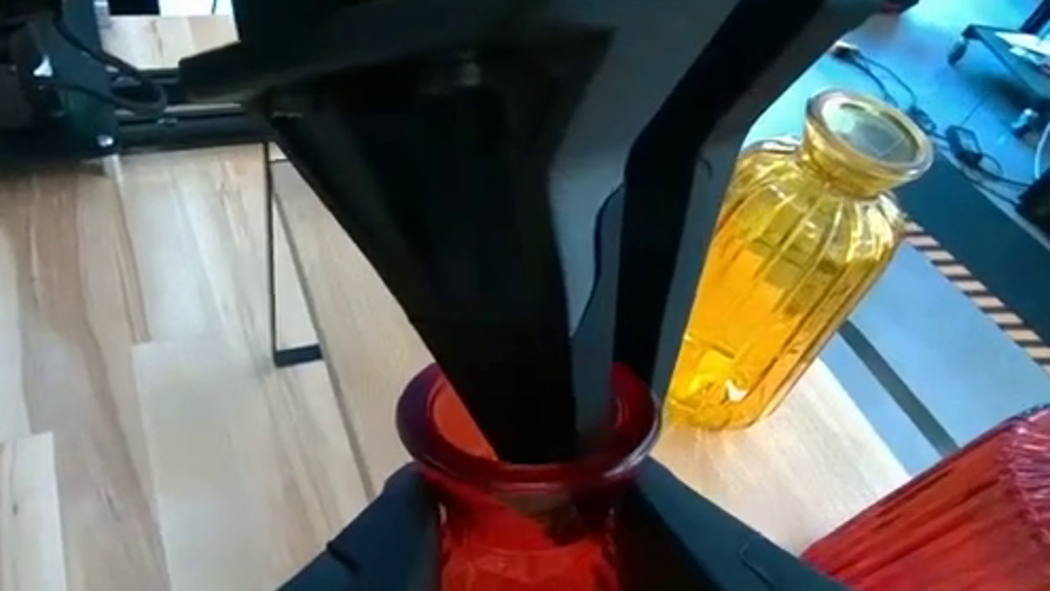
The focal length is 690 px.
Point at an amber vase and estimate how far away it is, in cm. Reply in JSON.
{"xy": [809, 221], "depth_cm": 19.0}
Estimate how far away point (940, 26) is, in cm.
315.2
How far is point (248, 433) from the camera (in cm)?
38.1
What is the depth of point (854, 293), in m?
0.204
